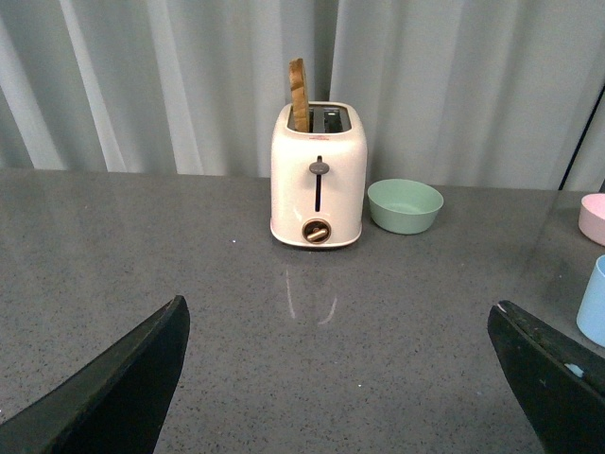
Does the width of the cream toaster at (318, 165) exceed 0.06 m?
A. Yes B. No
A

